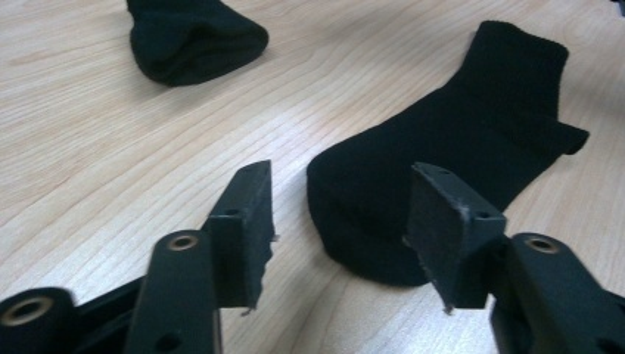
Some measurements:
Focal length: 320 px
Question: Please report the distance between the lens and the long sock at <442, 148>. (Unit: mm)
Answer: 187 mm

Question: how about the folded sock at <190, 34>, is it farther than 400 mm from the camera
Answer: no

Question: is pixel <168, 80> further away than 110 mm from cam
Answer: yes

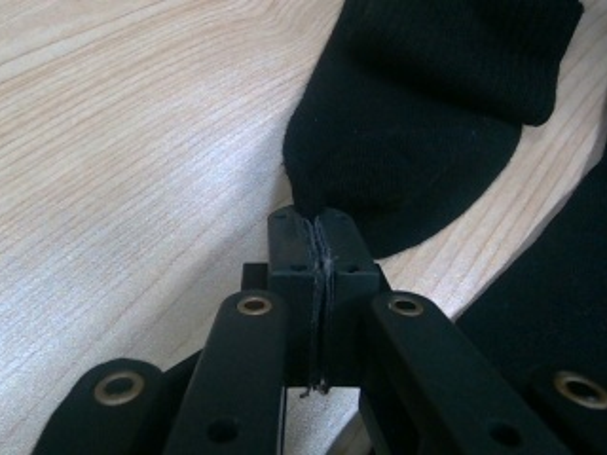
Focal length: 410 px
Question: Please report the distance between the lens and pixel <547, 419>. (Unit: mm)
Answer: 57 mm

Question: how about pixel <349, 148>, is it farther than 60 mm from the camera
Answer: yes

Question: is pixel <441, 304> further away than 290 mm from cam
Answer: no

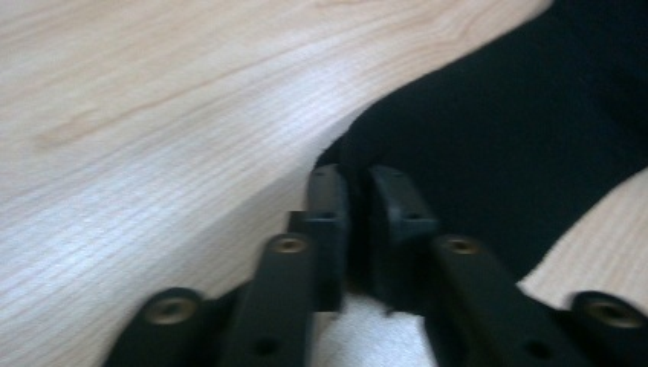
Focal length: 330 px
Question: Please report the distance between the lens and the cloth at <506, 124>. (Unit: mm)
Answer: 136 mm

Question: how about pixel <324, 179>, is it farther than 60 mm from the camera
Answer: yes

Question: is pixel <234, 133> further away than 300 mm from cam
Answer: no

